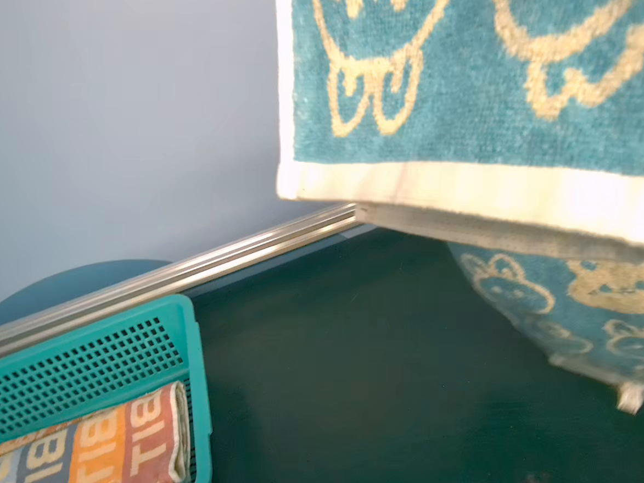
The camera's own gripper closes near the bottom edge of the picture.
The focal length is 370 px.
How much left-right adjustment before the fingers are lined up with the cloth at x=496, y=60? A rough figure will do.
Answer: Right: 0.06m.
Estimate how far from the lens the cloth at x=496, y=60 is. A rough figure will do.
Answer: 0.12m.
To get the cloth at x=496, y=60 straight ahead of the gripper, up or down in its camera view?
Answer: Up.
